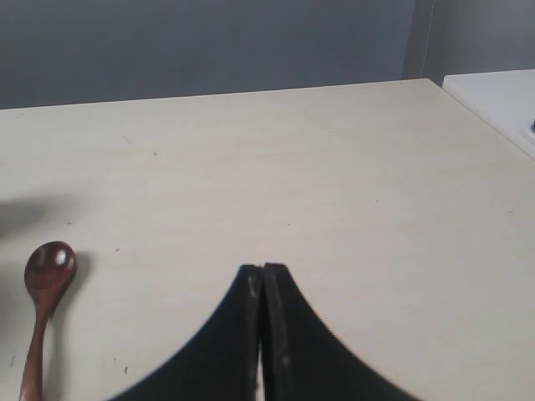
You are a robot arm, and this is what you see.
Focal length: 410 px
(1) how far do the fingers have to go forward to get to the spoon
Measure in centimetres. Roughly is fine. Format: JSON
Solution: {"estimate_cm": 20}
(2) what's the side-to-side gap from the fingers to the spoon
Measure in centimetres. Roughly is fine. Format: JSON Use signs: + is left.
Solution: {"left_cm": 18}
